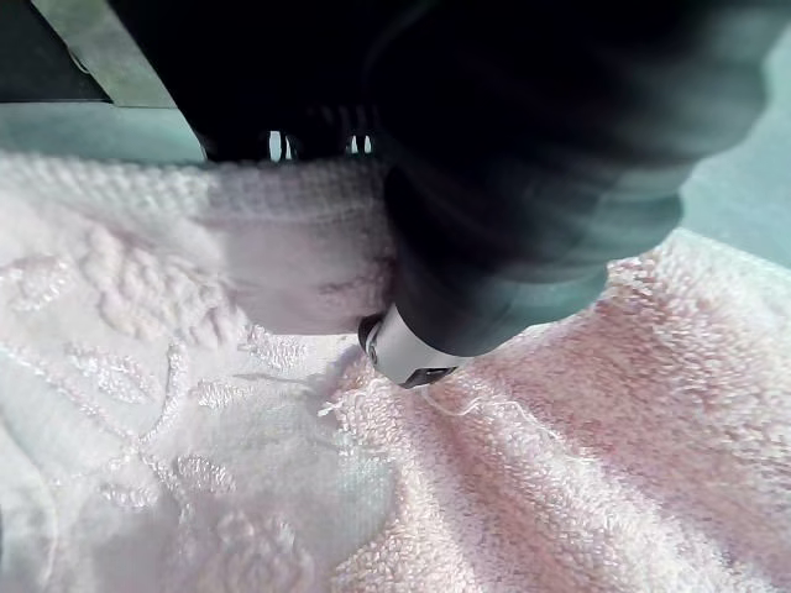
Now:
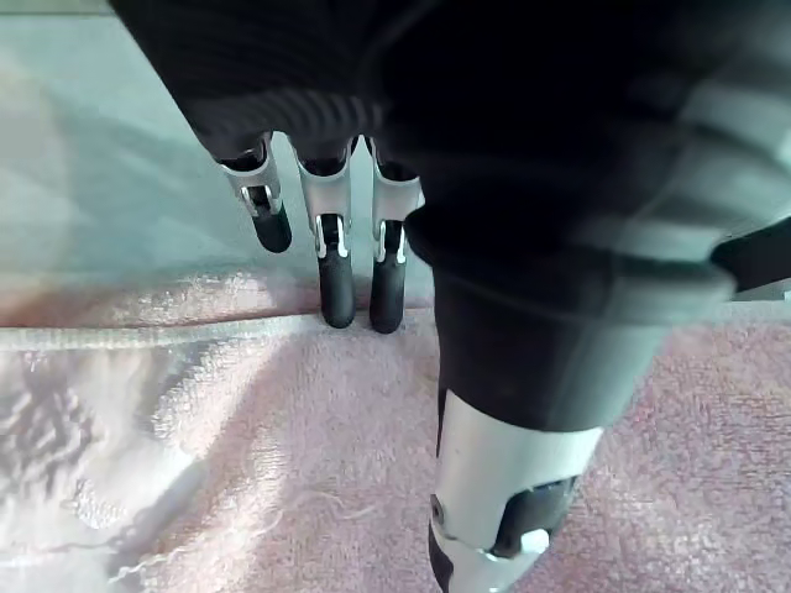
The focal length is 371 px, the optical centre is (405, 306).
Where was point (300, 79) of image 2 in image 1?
on the gripper
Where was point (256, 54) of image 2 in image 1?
on the gripper
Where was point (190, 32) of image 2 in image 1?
on the gripper
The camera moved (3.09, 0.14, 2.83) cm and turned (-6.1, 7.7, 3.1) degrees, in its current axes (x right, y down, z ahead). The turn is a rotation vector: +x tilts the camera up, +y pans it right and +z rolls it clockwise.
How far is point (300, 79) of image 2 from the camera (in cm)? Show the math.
In image 1: it moves with the camera, so can't triangulate
Depth ~ 6.3 cm
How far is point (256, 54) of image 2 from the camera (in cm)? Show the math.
In image 1: it moves with the camera, so can't triangulate
Depth ~ 6.0 cm
